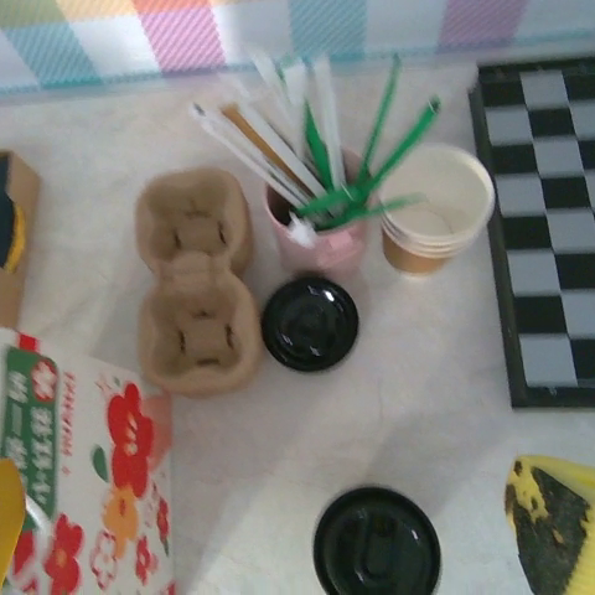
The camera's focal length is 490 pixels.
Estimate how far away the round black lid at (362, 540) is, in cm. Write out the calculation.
Physical span ~ 8.6 cm
Endpoints: (314, 540), (438, 540)
Span in the image = 438 - 314 = 124 px
Depth = focal length * physical span / span in the image = 490 * 8.6 / 124 = 34.0 cm
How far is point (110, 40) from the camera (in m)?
0.598
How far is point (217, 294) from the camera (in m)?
0.447
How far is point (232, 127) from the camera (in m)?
0.366
